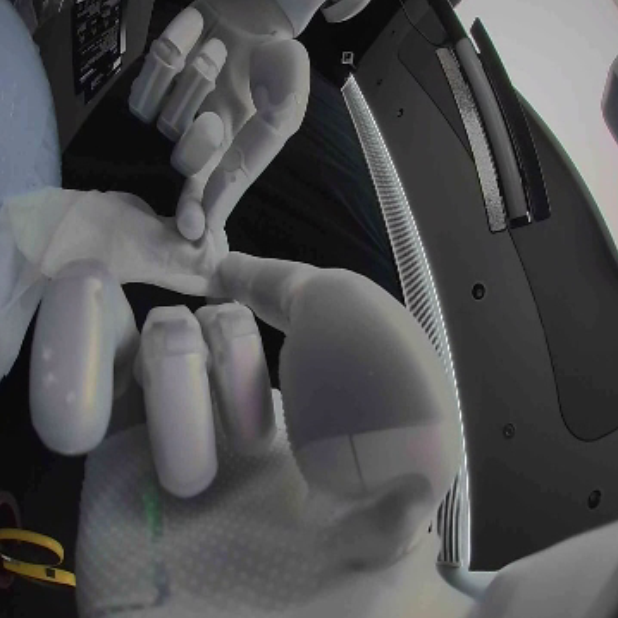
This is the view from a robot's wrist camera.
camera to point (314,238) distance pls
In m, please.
1.07 m or so.
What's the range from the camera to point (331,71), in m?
Estimated at 2.18 m.
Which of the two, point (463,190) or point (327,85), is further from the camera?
Point (327,85) is more distant.
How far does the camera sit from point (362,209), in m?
About 1.49 m.
